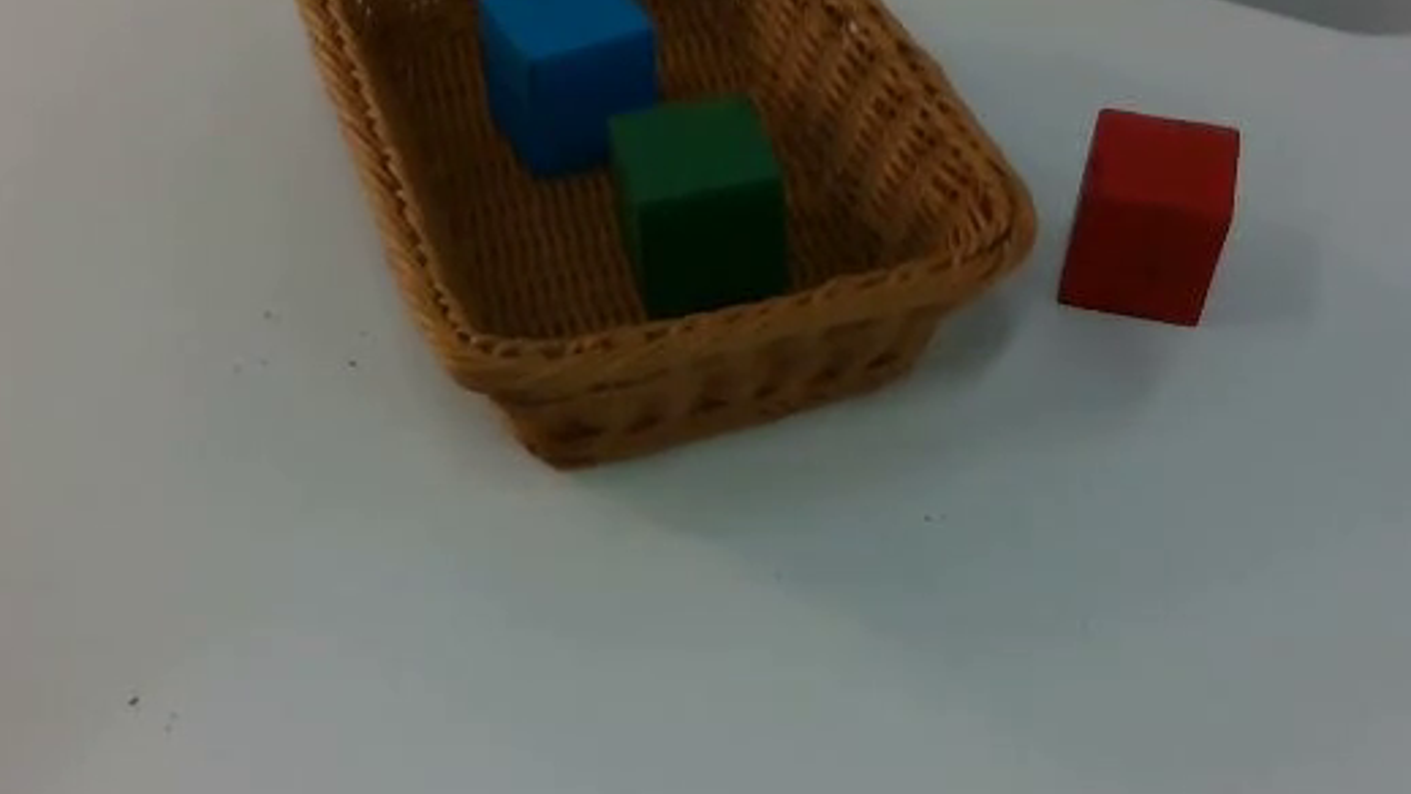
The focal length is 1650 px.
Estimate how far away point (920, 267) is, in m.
0.495
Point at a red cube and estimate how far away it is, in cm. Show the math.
Pixel: (1159, 178)
Edge pixels: (1131, 313), (1175, 119)
Apparent span = sqrt((1175 - 1131)^2 + (313 - 119)^2) = 199 px
True span: about 6.6 cm
Distance from the camera = focal length * true span / apparent span = 1650 * 6.6 / 199 = 54.7 cm
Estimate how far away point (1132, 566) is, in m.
0.506
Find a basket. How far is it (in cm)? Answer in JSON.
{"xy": [912, 213], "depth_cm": 56.3}
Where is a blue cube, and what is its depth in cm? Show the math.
Pixel: (566, 42)
Edge pixels: (488, 85), (653, 52)
Apparent span = sqrt((653 - 488)^2 + (85 - 52)^2) = 168 px
True span: about 6.3 cm
Distance from the camera = focal length * true span / apparent span = 1650 * 6.3 / 168 = 61.9 cm
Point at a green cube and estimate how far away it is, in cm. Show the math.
Pixel: (694, 164)
Edge pixels: (621, 218), (782, 191)
Apparent span = sqrt((782 - 621)^2 + (218 - 191)^2) = 163 px
True span: about 5.3 cm
Distance from the camera = focal length * true span / apparent span = 1650 * 5.3 / 163 = 53.7 cm
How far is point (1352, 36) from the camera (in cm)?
69.3
